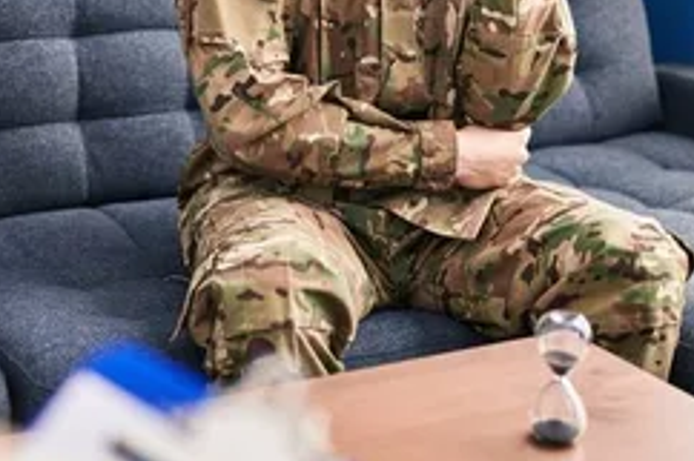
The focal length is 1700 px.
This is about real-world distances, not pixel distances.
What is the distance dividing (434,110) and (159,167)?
497 millimetres

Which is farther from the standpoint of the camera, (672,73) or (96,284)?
(672,73)

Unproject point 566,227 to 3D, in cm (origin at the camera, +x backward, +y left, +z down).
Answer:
(-228, -29, -1)

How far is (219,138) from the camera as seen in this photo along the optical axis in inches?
88.4

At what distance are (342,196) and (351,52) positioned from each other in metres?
0.21

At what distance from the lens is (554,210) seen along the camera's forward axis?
2.34 metres

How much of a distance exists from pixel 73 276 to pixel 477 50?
64 centimetres

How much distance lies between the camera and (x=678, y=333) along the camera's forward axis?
229cm

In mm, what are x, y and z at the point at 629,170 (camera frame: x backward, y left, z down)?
(-2982, -482, -105)

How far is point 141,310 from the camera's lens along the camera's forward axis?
7.21 ft

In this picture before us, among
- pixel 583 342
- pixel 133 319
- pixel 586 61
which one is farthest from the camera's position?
pixel 586 61

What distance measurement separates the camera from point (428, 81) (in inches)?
95.7

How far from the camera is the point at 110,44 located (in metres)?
2.65

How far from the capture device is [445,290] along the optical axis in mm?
2310

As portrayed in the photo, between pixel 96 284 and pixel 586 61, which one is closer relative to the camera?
pixel 96 284

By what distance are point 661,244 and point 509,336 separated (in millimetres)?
230

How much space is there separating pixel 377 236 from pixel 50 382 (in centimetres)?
52

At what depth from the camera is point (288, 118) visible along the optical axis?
7.26 ft

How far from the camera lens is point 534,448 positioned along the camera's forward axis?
1.69m

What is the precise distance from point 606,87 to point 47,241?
119 cm

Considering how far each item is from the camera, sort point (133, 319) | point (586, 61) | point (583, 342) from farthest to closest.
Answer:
point (586, 61) > point (133, 319) > point (583, 342)

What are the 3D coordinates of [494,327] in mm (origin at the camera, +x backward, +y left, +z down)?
(-2292, -193, 128)

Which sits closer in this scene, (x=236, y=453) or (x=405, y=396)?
(x=236, y=453)
